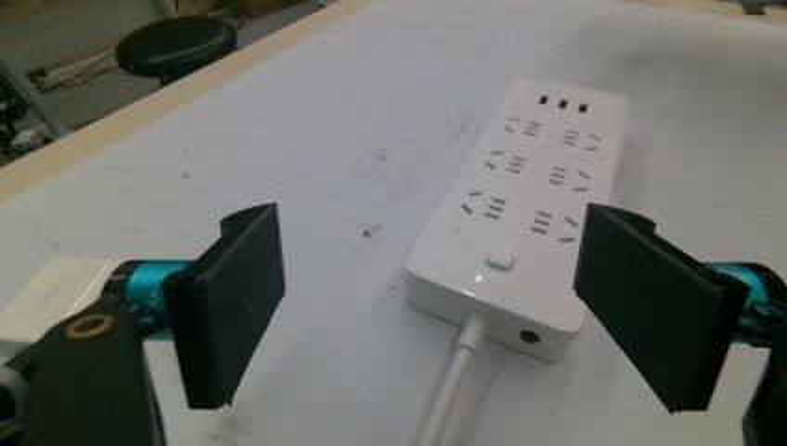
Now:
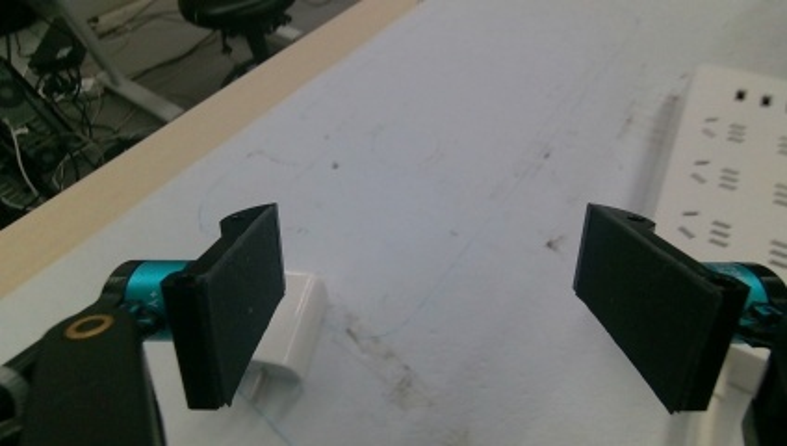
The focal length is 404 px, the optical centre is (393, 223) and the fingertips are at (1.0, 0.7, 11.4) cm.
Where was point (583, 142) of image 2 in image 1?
[419, 146]
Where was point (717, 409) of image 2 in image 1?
[466, 362]
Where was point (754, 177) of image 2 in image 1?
[537, 162]
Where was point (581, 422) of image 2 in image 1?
[356, 388]
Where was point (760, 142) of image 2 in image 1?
[549, 135]
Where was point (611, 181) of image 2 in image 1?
[436, 177]
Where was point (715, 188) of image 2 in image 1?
[502, 172]
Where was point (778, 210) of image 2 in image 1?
[550, 187]
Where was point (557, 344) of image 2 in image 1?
[351, 320]
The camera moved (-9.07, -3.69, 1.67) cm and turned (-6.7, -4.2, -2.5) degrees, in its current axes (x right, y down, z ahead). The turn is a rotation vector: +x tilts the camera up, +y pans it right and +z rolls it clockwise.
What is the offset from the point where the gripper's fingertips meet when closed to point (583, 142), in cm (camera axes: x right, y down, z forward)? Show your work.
In image 1: (419, 146)
Lens distortion: small
Corrected for the turn = (419, 146) rotated by (6.7, 4.2, 2.5) degrees = (455, 97)
Disparity in x = 455 − 583 = -128 px
Pixels from centre = 455 − 393 = 62 px
Depth = (focal length × move right − pixels from centre × move ahead) / disparity = (404 × (-9.07) − 62 × 1.67) / (-128) = (-3664.28 − 103.54) / (-128) = -3767.82 / (-128) = 29.4 cm
Right of the camera = (x − centre x) × depth / focal length = (583 − 393) × 29.4 / 404 = 13.8 cm
Down from the camera = (y − centre y) × depth / focal length = (142 − 223) × 29.4 / 404 = -5.9 cm
Offset = (right, down, depth) − fingertips = (13.8, -5.9, 29.4) − (1.0, 0.7, 11.4) = (12.8, -6.6, 18.0) cm
Between the fingers? no
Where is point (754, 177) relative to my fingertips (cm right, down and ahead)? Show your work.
In image 1: (537, 162)
Lens distortion: small
Corrected for the turn = (537, 162) rotated by (6.7, 4.2, 2.5) degrees = (579, 117)
Disparity in x = 579 − 754 = -175 px
Pixels from centre = 579 − 393 = 186 px
Depth = (focal length × move right − pixels from centre × move ahead) / disparity = (404 × (-9.07) − 186 × 1.67) / (-175) = (-3664.28 − 310.62) / (-175) = -3974.9 / (-175) = 22.7 cm
Right of the camera ≈ 20.5 cm
Down from the camera ≈ -2.6 cm
Offset = (right, down, depth) − fingertips = (20.5, -2.6, 22.7) − (1.0, 0.7, 11.4) = (19.5, -3.3, 11.3) cm
Between the fingers? no
